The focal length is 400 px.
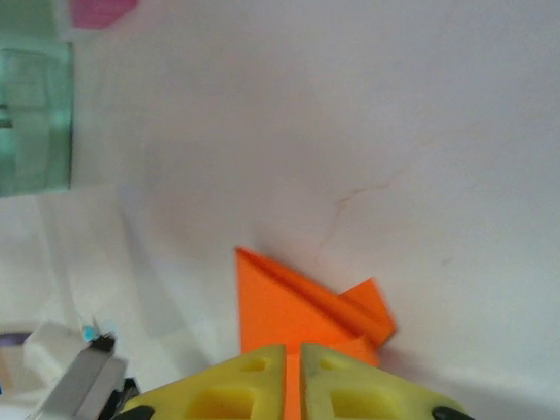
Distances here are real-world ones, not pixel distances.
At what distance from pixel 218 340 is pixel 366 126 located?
0.170 m

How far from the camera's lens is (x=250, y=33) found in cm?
16.6

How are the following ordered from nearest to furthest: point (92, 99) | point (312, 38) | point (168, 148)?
point (312, 38) < point (168, 148) < point (92, 99)

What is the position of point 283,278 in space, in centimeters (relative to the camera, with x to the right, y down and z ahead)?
(0.1, 2.9, 16.5)

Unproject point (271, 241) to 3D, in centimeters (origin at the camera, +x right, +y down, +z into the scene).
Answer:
(-0.4, 1.4, 17.8)

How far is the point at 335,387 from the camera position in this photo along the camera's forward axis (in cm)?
7.0

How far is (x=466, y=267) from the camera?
0.347 ft

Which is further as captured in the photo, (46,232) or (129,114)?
(46,232)

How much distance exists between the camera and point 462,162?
102mm

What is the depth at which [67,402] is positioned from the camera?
0.170 meters

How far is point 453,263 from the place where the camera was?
10.8 cm

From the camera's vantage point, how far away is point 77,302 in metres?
0.669

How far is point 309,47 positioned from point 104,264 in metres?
0.397

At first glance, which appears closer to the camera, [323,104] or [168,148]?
[323,104]

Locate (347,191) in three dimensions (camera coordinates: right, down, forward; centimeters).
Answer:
(2.3, -0.6, 13.6)

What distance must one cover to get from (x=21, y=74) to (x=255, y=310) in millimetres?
370

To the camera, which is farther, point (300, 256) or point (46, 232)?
point (46, 232)

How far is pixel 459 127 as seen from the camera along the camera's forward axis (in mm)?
102

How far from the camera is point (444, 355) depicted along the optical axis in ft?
0.378

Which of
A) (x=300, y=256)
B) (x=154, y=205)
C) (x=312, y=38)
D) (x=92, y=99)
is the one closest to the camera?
(x=312, y=38)

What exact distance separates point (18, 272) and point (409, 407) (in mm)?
796

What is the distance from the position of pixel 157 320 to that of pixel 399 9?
0.298m

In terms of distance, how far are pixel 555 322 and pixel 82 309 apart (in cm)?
67.9
